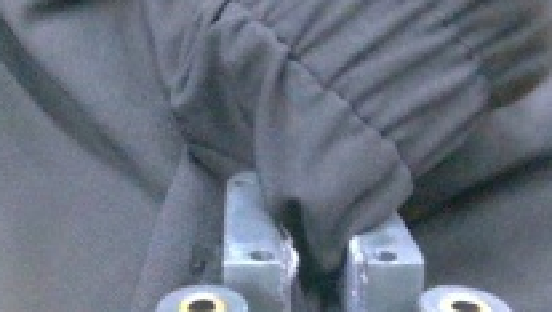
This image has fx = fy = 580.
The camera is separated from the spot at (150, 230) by 0.112 meters.
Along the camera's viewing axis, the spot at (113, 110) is 0.121 meters out.
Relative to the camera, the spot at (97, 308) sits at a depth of 0.102 meters.
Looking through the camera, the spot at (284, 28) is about 0.086 meters away.
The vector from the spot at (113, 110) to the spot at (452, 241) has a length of 0.076 meters.
